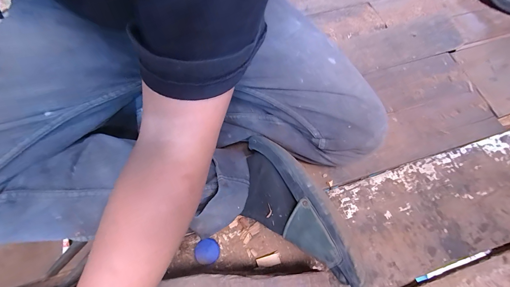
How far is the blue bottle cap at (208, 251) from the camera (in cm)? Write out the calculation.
Edges: (207, 238), (207, 264)
Physical span ≈ 4.2 cm
Span in the image = 264 − 238 = 26 px
Focal length ≈ 240 px
Distance = focal length × physical span ÷ span in the image = 240 × 4.2 ÷ 26 = 38.8 cm
